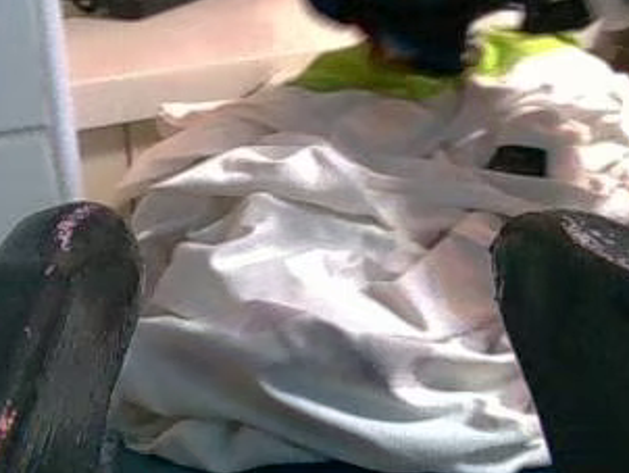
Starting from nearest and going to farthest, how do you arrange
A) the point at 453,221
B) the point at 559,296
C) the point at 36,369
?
1. the point at 36,369
2. the point at 559,296
3. the point at 453,221

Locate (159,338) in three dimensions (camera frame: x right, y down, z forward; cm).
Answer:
(-5.6, 3.7, 30.6)

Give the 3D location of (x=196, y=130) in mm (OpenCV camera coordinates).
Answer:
(-53, -47, 374)

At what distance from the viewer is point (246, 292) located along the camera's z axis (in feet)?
0.953

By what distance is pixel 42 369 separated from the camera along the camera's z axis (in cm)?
6.7

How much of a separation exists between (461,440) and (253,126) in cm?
16.6

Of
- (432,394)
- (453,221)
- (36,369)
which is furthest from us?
(453,221)

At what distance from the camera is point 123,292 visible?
9.7cm

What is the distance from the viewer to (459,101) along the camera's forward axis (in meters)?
0.389

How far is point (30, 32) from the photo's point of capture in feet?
1.057

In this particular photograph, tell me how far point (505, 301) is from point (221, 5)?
685 mm

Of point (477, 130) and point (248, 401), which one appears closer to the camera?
point (248, 401)

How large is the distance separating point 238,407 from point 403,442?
5.5 centimetres

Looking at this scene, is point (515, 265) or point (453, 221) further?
point (453, 221)

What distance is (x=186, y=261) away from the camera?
303 mm

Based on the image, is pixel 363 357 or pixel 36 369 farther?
pixel 363 357

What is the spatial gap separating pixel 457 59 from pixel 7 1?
0.202 m

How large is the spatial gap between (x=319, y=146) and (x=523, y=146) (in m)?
0.090

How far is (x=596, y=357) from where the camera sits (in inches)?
3.24

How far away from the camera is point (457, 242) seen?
0.325m

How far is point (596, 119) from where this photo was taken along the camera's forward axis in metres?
0.387

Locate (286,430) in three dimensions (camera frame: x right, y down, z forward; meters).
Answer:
(-0.010, 0.062, 0.278)

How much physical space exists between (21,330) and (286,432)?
0.711 feet
